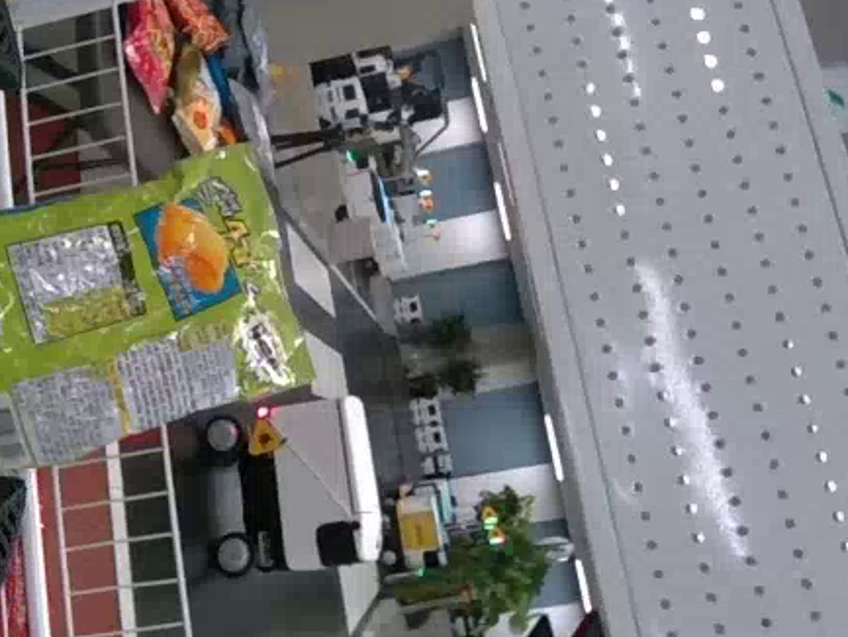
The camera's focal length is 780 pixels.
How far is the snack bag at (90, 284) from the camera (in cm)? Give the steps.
Real size ~ 13.6 cm
Edge pixels: (70, 201), (128, 433)
Size in pixels = sqrt((128 - 70)**2 + (433 - 201)**2) = 239 px
Depth = focal length * real size / size in pixels = 780 * 13.6 / 239 = 44.4 cm
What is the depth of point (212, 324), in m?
0.460
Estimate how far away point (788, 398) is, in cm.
43.5
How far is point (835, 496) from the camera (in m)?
0.422
